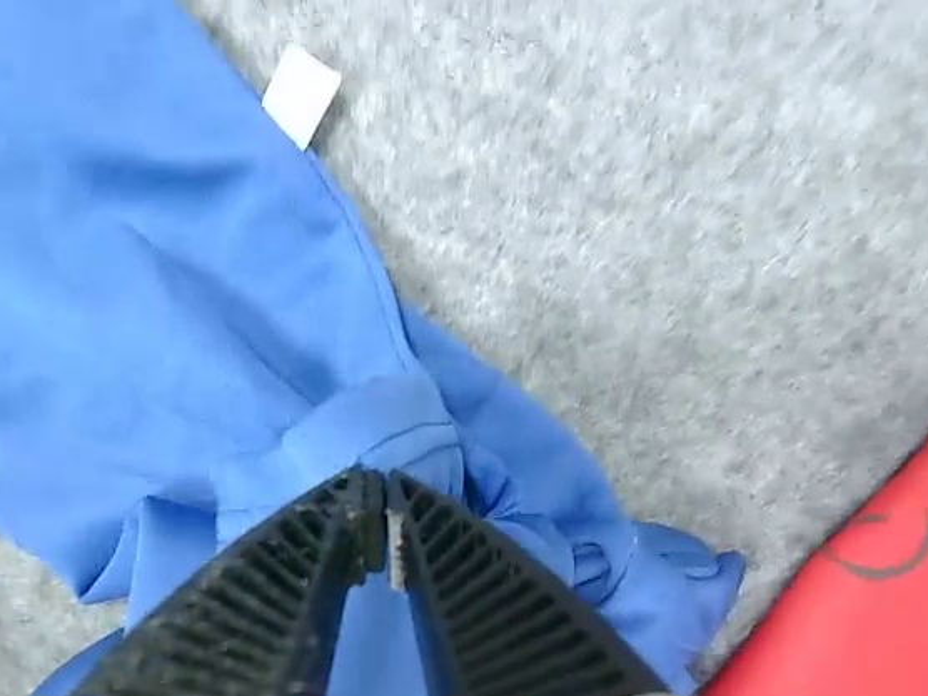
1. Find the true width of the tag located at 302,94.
0.6 in
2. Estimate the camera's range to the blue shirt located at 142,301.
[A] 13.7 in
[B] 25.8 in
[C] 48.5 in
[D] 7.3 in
[D] 7.3 in
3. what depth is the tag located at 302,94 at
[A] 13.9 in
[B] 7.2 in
[B] 7.2 in
